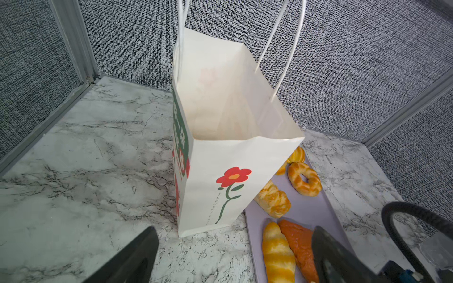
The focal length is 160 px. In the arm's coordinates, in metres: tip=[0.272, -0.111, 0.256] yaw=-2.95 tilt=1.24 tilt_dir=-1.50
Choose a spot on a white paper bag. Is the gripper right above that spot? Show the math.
White paper bag: pixel (224, 151)
Where the gripper would land: (185, 276)
Gap right in the picture ≈ -0.008 m (measured in the arm's xy plane; from this camera angle, the point appears right of the landing spot)
Gap up in the picture ≈ 0.055 m
Picture right, in the arm's axes = (cos(yaw), sin(yaw)) = (cos(-2.95), sin(-2.95)) = (-0.982, -0.190)
Picture up, in the arm's axes = (-sin(yaw), cos(yaw)) = (0.190, -0.982)
Move = gap right * picture right + gap up * picture up = -0.008 * (-0.982, -0.190) + 0.055 * (0.190, -0.982) = (0.018, -0.052) m
New position = tip + move = (0.272, -0.111) + (0.018, -0.052) = (0.290, -0.163) m
Distance to move = sqrt(0.018^2 + (-0.052)^2) = 0.055 m
Lined up (within 0.02 m)? 0.055 >= 0.02, so no
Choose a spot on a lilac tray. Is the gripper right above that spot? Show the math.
Lilac tray: pixel (312, 212)
Where the gripper would land: (185, 276)
Gap right in the picture ≈ 0.305 m
Gap up in the picture ≈ 0.132 m
Picture right, in the arm's axes = (cos(yaw), sin(yaw)) = (cos(-2.95), sin(-2.95)) = (-0.982, -0.190)
Picture up, in the arm's axes = (-sin(yaw), cos(yaw)) = (0.190, -0.982)
Move = gap right * picture right + gap up * picture up = 0.305 * (-0.982, -0.190) + 0.132 * (0.190, -0.982) = (-0.274, -0.188) m
New position = tip + move = (0.272, -0.111) + (-0.274, -0.188) = (-0.002, -0.299) m
Distance to move = sqrt((-0.274)^2 + (-0.188)^2) = 0.332 m
Lined up (within 0.02 m)? 0.332 >= 0.02, so no
